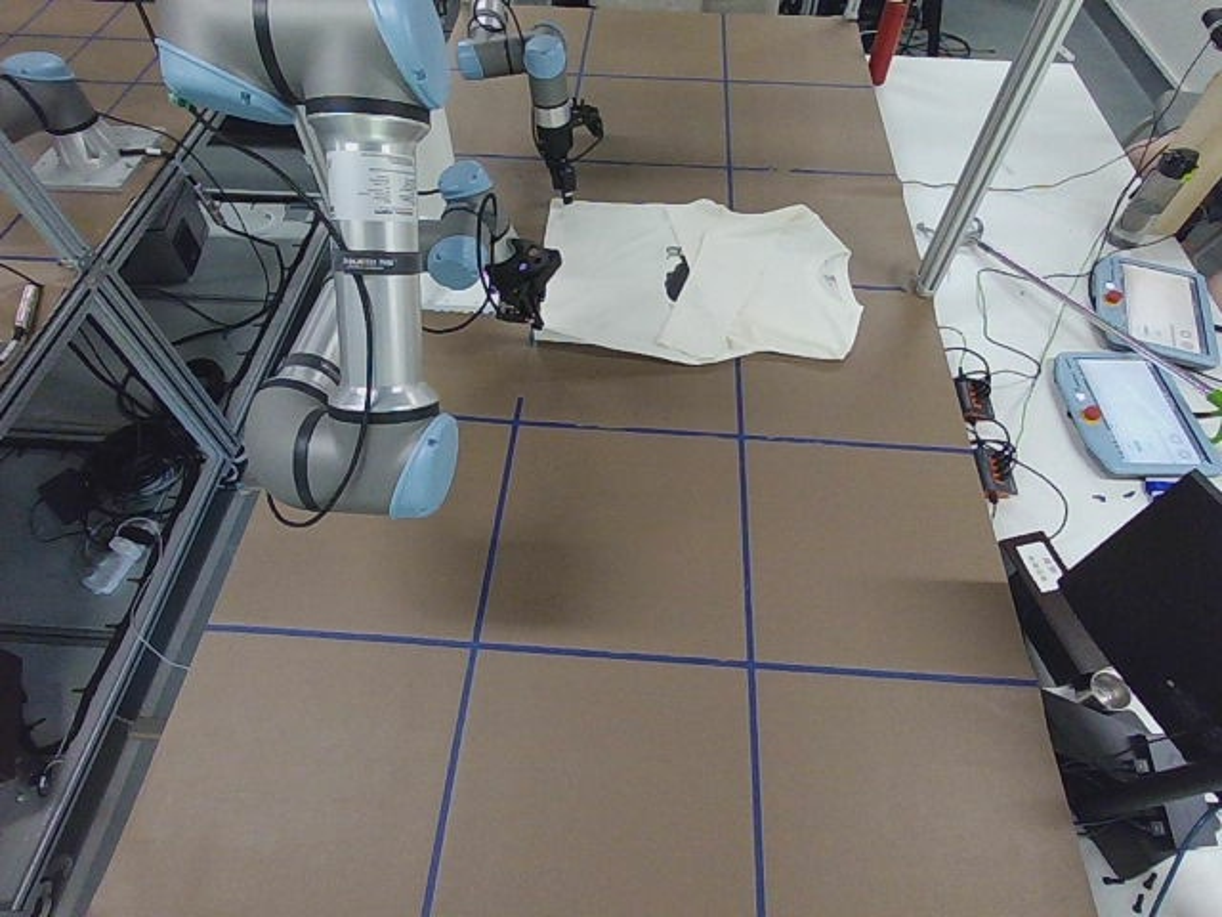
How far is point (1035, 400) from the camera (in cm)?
141.9
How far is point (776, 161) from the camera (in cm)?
171.4
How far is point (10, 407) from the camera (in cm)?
136.0
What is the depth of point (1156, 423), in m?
1.372
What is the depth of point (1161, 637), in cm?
87.5
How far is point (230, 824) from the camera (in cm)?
89.1
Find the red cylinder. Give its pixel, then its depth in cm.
(892, 29), 198.8 cm
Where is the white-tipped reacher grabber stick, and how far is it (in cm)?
(976, 232), 169.6 cm
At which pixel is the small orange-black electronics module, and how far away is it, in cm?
(974, 396), 138.2 cm
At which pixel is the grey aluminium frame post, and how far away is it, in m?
(1047, 39), 1.027 m
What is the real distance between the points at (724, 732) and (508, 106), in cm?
162.3
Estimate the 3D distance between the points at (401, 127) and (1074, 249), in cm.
168.0
